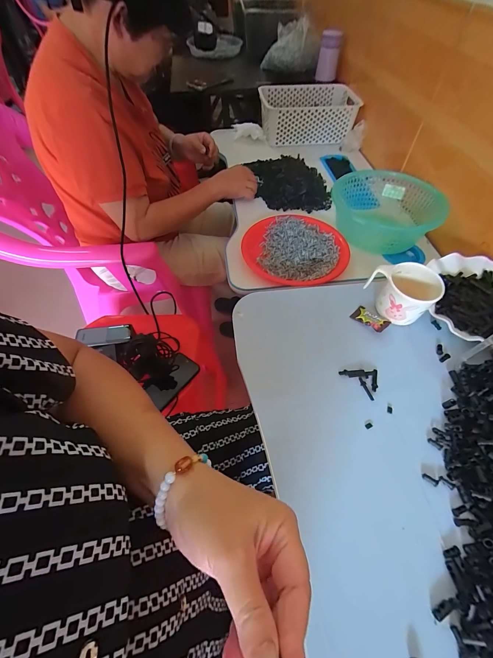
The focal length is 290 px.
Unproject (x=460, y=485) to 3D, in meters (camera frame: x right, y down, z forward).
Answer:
(0.248, 0.181, 0.335)

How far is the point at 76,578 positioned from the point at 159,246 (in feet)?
2.68

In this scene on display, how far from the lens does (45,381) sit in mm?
231

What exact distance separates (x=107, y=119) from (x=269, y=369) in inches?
26.93

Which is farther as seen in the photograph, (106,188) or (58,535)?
(106,188)

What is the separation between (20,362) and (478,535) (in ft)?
1.50

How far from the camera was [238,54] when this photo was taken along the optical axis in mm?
1140

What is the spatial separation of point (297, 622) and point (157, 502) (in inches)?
4.63

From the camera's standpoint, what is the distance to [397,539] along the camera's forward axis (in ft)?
1.03

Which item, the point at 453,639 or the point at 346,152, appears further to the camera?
the point at 346,152

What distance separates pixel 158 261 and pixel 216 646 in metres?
0.72

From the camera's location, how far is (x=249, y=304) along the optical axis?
474mm

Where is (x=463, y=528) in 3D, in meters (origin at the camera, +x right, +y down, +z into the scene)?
(0.236, 0.216, 0.314)

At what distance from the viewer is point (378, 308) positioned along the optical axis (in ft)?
1.50

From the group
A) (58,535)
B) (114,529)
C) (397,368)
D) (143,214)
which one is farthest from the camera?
(143,214)

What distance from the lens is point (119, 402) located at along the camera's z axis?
281 mm

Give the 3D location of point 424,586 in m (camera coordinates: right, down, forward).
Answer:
(0.177, 0.256, 0.288)

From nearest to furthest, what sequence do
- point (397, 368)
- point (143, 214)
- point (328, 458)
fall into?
point (328, 458)
point (397, 368)
point (143, 214)

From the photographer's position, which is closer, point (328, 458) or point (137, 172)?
point (328, 458)

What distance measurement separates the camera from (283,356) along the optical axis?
43.5 cm

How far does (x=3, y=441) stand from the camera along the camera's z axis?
0.17 m

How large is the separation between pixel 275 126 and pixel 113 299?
0.75m

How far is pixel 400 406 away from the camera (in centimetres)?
38.8
